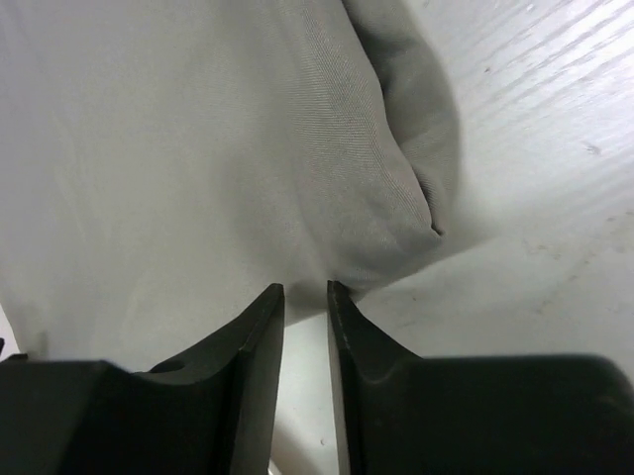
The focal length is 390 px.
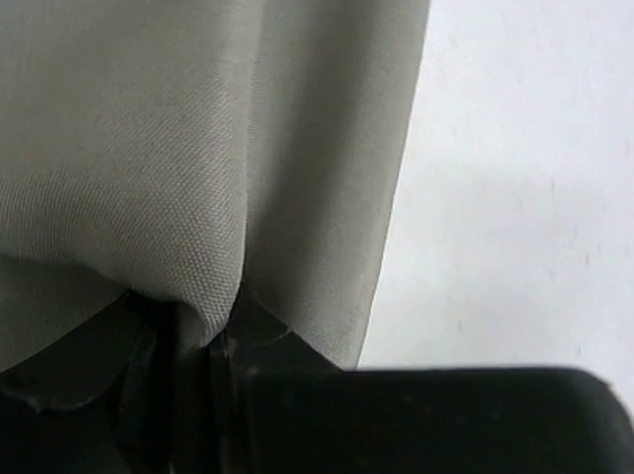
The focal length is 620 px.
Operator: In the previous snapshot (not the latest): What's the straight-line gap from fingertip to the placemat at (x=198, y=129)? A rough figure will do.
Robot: Distance from the claw tips to the placemat at (x=198, y=129) is estimated at 10 cm.
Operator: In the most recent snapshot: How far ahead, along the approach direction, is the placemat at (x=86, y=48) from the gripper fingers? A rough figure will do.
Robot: Measured along the approach axis, the fingertips are short of the placemat at (x=86, y=48) by 4 cm.
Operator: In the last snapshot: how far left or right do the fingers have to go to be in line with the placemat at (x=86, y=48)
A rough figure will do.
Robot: The sideways correction needed to align the end effector with the placemat at (x=86, y=48) is 3 cm left.
